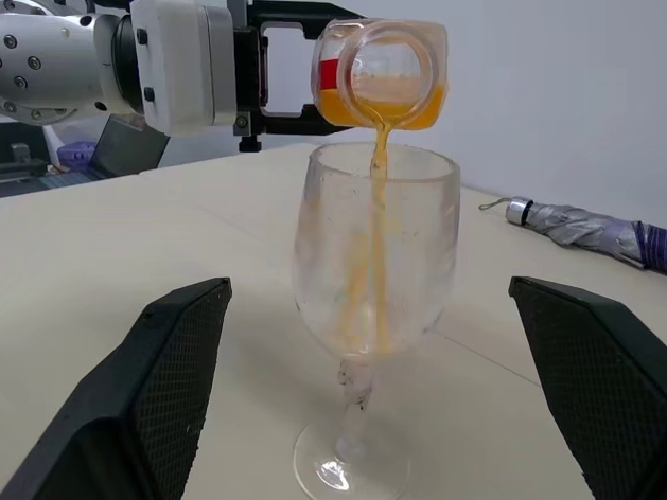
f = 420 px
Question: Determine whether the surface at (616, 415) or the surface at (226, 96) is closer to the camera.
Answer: The surface at (616, 415)

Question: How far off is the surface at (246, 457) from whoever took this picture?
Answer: 23.7 cm

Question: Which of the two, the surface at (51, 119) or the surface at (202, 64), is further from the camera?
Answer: The surface at (51, 119)

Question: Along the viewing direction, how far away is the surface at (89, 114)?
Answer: 20.7 cm

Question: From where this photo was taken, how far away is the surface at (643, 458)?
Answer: 6.2 cm

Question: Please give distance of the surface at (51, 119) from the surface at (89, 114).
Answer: 1.9 cm

